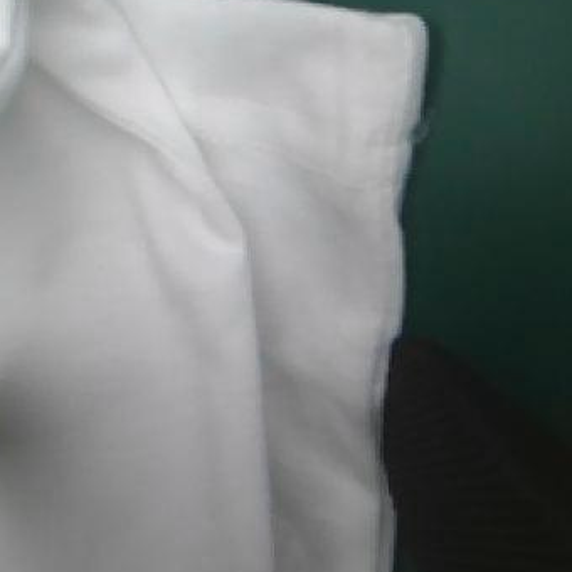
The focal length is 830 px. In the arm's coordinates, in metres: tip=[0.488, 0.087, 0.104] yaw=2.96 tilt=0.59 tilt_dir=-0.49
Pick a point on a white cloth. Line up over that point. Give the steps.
White cloth: pixel (125, 182)
Going straight down, the gripper lands at: (227, 368)
Offset right in the image ~ -0.022 m
Offset up in the image ~ 0.029 m
Image right, in the arm's axes = (cos(yaw), sin(yaw)) = (cos(2.96), sin(2.96)) = (-0.984, 0.181)
Image up, in the arm's axes = (-sin(yaw), cos(yaw)) = (-0.181, -0.984)
Move = offset right * image right + offset up * image up = -0.022 * (-0.984, 0.181) + 0.029 * (-0.181, -0.984) = (0.016, -0.033) m
New position = tip + move = (0.488, 0.087) + (0.016, -0.033) = (0.504, 0.054) m
Distance to move = sqrt(0.016**2 + (-0.033)**2) = 0.037 m
Already lined up (within 0.02 m)? 0.037 >= 0.02, so no
